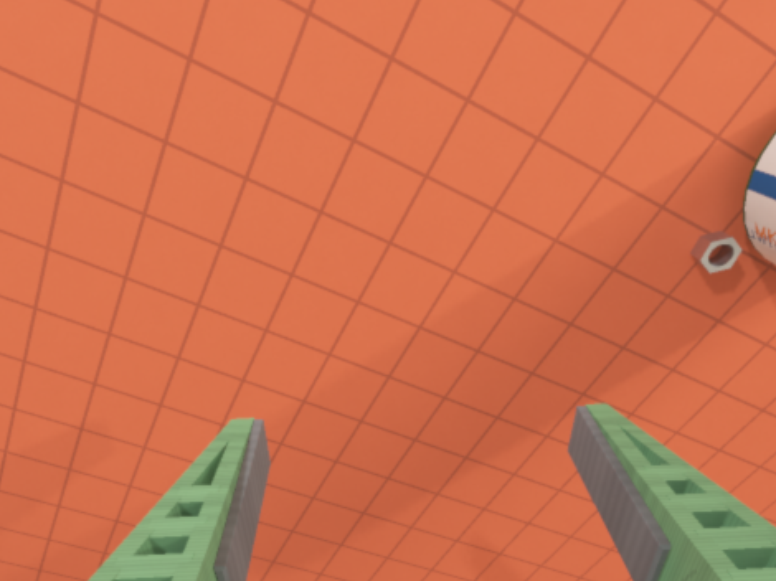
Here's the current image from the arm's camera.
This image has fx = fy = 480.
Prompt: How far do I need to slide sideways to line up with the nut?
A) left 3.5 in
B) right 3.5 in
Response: B

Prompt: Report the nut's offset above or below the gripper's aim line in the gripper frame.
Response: Up 0.8 in.

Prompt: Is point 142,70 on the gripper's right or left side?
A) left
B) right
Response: A

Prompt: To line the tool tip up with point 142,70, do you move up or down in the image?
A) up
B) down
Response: A

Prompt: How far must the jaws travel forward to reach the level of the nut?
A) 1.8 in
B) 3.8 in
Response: A

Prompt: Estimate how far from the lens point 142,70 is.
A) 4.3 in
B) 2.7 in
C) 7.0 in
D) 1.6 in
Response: A

